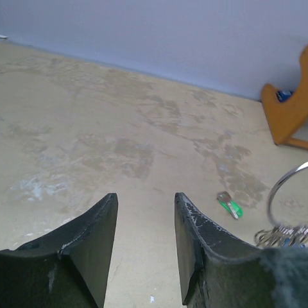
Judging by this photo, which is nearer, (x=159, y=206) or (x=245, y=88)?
(x=159, y=206)

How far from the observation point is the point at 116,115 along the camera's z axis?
50.5 centimetres

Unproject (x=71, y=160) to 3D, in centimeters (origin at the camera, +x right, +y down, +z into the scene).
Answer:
(-13.7, 1.1, 41.9)

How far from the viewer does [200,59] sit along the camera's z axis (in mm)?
610

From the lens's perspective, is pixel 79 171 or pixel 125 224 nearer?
pixel 125 224

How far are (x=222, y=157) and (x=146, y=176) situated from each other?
166 millimetres

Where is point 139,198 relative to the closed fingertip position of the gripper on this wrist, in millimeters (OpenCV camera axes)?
(-19, 46, 255)

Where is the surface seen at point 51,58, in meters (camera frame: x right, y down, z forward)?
(-0.235, -0.219, 0.574)

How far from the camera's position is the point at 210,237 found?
8.2 centimetres

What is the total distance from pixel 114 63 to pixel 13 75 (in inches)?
9.16

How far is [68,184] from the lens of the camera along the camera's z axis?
1.285 feet

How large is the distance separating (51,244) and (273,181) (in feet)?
1.613

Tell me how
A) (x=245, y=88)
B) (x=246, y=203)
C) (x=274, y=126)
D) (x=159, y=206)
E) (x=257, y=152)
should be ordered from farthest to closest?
(x=245, y=88) → (x=274, y=126) → (x=257, y=152) → (x=246, y=203) → (x=159, y=206)

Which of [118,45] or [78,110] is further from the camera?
[118,45]

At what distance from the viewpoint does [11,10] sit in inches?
21.82

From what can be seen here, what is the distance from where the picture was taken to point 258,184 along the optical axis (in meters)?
0.474

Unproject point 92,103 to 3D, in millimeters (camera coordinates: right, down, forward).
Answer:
(-125, -102, 511)

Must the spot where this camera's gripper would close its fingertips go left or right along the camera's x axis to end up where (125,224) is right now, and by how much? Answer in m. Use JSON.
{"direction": "left", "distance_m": 0.038}

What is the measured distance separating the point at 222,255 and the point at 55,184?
14.45 inches

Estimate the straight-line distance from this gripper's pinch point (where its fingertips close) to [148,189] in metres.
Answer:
0.271

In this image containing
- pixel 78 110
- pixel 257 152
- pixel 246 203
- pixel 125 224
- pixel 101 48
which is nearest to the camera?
pixel 125 224

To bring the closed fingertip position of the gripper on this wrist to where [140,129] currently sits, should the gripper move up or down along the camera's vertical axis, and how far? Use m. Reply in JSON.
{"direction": "up", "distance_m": 0.074}

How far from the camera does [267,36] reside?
0.555 m

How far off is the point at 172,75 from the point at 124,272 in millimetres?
485

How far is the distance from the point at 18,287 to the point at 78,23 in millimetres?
628

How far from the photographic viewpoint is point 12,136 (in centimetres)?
42.4

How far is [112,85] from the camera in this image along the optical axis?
1.833ft
